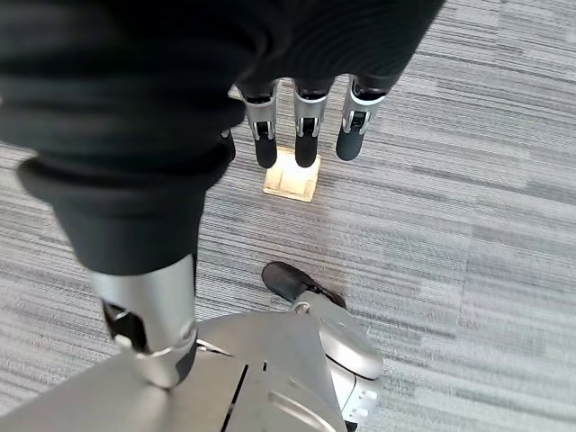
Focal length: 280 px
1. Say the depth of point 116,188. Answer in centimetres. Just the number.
5
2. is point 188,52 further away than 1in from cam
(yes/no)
Yes.
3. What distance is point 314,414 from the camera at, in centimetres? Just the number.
13
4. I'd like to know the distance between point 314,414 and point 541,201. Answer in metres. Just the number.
0.68
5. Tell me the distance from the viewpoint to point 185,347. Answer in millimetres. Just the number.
81
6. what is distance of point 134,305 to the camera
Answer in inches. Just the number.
3
